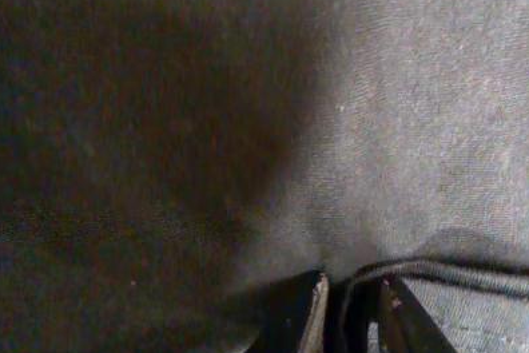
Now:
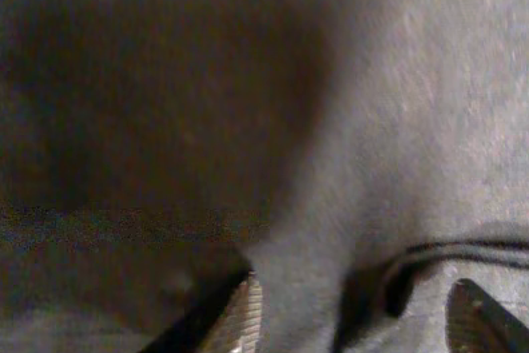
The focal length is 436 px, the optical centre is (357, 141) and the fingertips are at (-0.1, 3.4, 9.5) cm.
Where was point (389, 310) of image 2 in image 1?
[351, 352]
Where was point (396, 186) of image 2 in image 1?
[339, 198]
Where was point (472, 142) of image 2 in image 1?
[421, 146]
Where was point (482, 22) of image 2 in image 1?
[425, 11]
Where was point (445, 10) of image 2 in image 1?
out of view
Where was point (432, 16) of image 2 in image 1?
[366, 4]
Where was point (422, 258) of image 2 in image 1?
[374, 277]
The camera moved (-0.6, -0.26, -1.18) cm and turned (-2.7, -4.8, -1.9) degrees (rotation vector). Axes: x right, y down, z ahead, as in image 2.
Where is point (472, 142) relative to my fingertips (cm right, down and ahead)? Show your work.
Same point in image 1: (421, 146)
Lens distortion: small
Without the rotation = (421, 146) rotated by (2.7, 4.8, 1.9) degrees = (459, 128)
Shift in y = 128 - 142 = -14 px
Pixels from centre = 128 - 141 = -13 px
Depth = (focal length * move down - pixels from centre * move ahead) / shift = (436 * (-0.26) - (-13) * (-1.18)) / (-14) = (-113.36 - 15.34) / (-14) = -128.7 / (-14) = 9.2 cm
Right of the camera = (x - centre x) * depth / focal length = (472 - 357) * 9.2 / 436 = 2.4 cm
Down from the camera = (y - centre y) * depth / focal length = (142 - 141) * 9.2 / 436 = 0.0 cm
Offset = (right, down, depth) - fingertips = (2.4, 0.0, 9.2) - (-0.1, 3.4, 9.5) = (2.5, -3.4, -0.3) cm
If I closed now, would that point be between the fingertips? no
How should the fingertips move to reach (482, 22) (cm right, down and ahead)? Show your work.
Same point in image 1: (425, 11)
Lens distortion: small
Without the rotation = (425, 11) rotated by (2.7, 4.8, 1.9) degrees = (469, -11)
Shift in y = -11 - 22 = -33 px
Pixels from centre = -11 - 141 = -152 px
Depth = (focal length * move down - pixels from centre * move ahead) / shift = (436 * (-0.26) - (-152) * (-1.18)) / (-33) = (-113.36 - 179.36) / (-33) = -292.72 / (-33) = 8.9 cm
Right of the camera = (x - centre x) * depth / focal length = (482 - 357) * 8.9 / 436 = 2.6 cm
Down from the camera = (y - centre y) * depth / focal length = (22 - 141) * 8.9 / 436 = -2.4 cm
Offset = (right, down, depth) - fingertips = (2.6, -2.4, 8.9) - (-0.1, 3.4, 9.5) = (2.7, -5.8, -0.6) cm
If I closed now, would that point be between the fingertips? no
